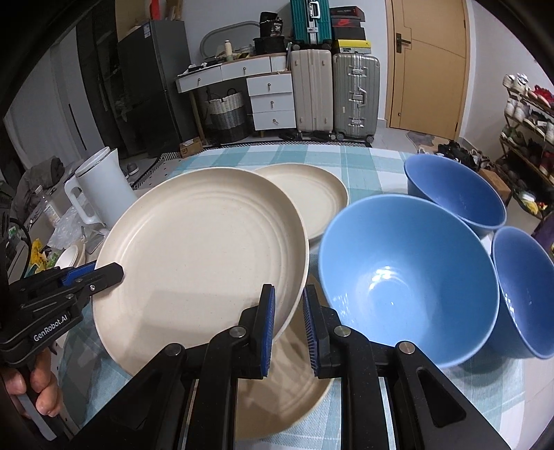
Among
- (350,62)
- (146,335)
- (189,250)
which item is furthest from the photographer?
(350,62)

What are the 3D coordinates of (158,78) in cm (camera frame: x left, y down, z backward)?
(129.2, -159.3, -135.6)

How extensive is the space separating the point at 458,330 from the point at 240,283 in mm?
200

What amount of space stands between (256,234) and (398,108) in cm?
258.5

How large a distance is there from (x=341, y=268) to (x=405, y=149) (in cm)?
194.0

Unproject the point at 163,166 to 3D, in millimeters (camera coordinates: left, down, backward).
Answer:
(1277, -734, -1807)

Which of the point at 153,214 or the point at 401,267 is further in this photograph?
the point at 401,267

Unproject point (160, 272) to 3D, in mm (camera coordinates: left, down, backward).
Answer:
(109, 30, -156)

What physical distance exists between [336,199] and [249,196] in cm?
19.4

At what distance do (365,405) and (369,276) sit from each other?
8.39 inches

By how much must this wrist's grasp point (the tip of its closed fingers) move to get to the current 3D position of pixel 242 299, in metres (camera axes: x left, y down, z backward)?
(0.033, 0.008, -0.016)

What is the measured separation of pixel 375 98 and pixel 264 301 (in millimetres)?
1919

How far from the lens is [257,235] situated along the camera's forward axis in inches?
6.90

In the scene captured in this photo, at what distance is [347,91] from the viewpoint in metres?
1.394

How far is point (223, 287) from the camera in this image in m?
0.152

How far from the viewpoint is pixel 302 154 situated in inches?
19.11

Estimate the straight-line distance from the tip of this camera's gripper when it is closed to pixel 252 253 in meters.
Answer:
0.054

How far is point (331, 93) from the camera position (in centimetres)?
145.2

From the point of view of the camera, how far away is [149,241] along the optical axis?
0.571 feet

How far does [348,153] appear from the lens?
47.7 cm

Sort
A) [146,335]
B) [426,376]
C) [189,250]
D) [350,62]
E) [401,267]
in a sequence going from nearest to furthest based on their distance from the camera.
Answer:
[426,376]
[146,335]
[189,250]
[401,267]
[350,62]

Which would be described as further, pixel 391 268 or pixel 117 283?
pixel 391 268

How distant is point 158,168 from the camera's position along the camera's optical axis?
1.795 metres

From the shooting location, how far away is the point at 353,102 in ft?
4.780

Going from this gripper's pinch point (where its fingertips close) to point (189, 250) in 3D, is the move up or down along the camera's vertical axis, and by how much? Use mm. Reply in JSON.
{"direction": "up", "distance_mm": 25}

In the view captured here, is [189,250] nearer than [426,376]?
No

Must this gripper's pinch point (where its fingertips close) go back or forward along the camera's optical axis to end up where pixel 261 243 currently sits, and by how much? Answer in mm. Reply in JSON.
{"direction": "forward", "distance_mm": 42}
